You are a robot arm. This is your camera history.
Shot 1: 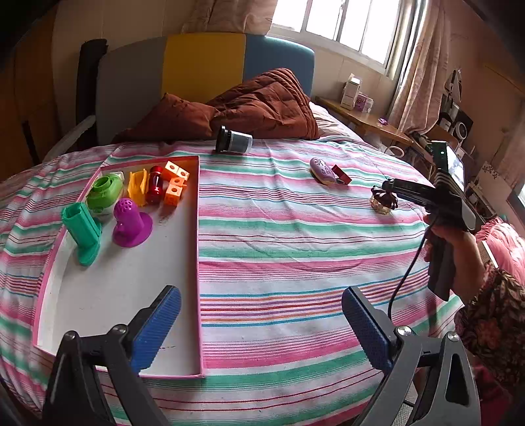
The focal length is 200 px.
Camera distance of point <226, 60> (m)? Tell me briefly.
In this image, the depth of point <226, 60> is roughly 0.676m.
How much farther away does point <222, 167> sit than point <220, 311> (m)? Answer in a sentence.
The distance from the camera to point <222, 167> exceeds that to point <220, 311> by 0.172m.
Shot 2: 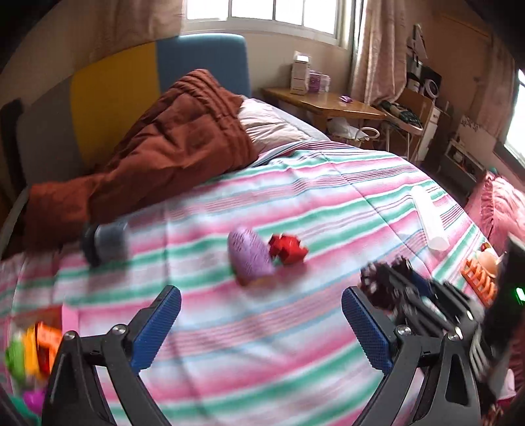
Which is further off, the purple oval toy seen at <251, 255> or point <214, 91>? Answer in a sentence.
Comparing point <214, 91> and the purple oval toy seen at <251, 255>, the more distant object is point <214, 91>.
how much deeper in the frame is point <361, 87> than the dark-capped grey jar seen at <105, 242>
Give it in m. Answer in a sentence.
Behind the dark-capped grey jar seen at <105, 242>, at a greater camera distance, sits point <361, 87>, by 0.867m.
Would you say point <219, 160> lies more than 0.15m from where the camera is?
Yes
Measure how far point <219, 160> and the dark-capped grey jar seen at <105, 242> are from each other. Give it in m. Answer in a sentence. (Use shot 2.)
Going straight from point <219, 160> to the dark-capped grey jar seen at <105, 242> covers 0.224m.
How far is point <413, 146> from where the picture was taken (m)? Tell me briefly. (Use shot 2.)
The z-distance from the camera to point <413, 146> is 1.408m.
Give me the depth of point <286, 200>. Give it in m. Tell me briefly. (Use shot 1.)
Point <286, 200> has a depth from the camera of 0.306m.
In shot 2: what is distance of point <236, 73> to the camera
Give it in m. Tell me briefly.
Point <236, 73> sits 0.646m from the camera.
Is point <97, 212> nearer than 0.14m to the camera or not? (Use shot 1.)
No
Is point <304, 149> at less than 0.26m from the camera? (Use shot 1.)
No
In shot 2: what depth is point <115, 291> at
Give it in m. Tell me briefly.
Along the camera's viewing axis, point <115, 291> is 0.188m out.
